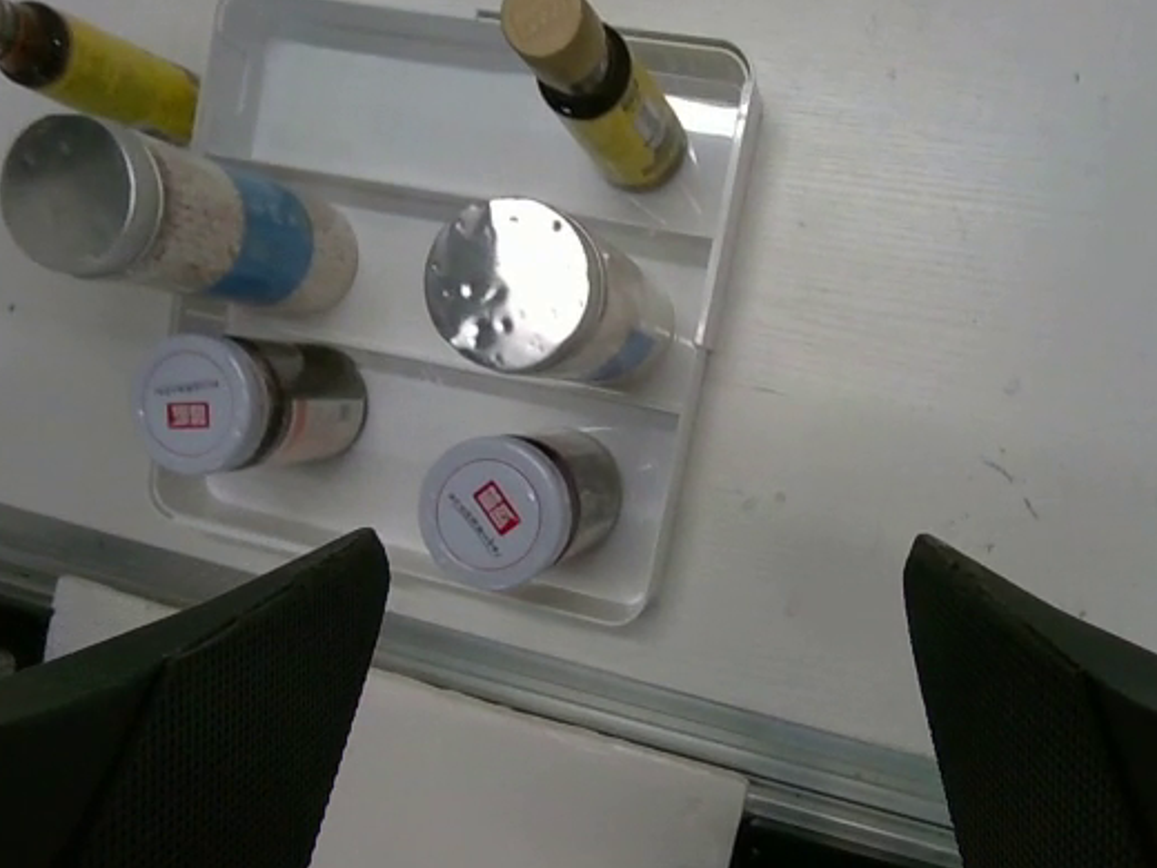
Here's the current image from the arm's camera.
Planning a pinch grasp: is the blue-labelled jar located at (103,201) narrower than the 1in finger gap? No
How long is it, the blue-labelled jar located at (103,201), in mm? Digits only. 154
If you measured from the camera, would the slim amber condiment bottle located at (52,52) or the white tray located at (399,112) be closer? slim amber condiment bottle
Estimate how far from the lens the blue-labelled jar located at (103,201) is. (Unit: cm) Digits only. 30.8
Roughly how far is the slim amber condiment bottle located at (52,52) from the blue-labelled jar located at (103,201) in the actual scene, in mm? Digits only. 119
